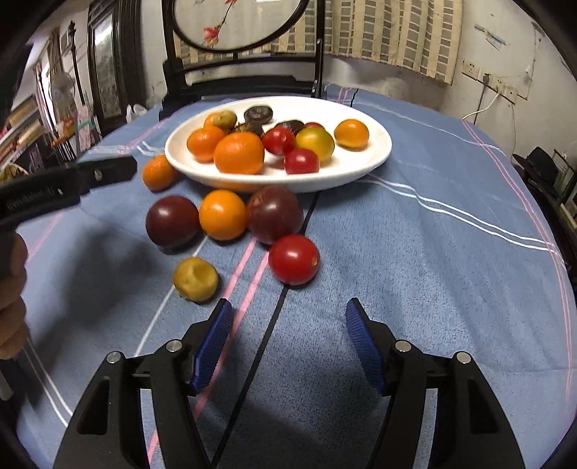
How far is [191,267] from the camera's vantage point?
0.119 m

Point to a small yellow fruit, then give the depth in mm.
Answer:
[195,279], 118 mm

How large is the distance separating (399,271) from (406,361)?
8.6cm

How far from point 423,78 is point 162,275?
117.0 cm

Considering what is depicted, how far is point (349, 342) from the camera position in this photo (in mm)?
112

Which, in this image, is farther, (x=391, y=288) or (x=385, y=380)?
(x=391, y=288)

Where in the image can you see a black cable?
(278, 310)

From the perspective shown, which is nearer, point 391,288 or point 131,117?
point 391,288

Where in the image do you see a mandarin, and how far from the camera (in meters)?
(158, 172), 0.188 meters

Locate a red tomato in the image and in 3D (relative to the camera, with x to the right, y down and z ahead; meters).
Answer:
[294,259], at (0.002, 0.008, 0.123)

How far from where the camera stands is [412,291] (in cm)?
12.8

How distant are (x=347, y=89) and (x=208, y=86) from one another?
13.50 inches

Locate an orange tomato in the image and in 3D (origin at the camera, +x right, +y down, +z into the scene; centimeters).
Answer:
[223, 214], at (-4.5, -2.1, 14.3)

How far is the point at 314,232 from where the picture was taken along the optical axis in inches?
6.40

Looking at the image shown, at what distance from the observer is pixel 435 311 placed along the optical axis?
11.4cm

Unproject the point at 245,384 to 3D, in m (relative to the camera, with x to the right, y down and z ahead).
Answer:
(-0.024, 0.073, 0.100)

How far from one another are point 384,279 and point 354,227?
4.8 centimetres

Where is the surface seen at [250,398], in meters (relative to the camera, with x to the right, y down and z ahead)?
(-0.021, 0.080, 0.094)

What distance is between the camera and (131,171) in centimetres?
11.7

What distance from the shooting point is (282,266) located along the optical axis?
0.124 meters

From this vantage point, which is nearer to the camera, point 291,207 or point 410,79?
point 291,207

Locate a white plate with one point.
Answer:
(375, 152)

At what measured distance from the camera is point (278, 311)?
12.8 centimetres
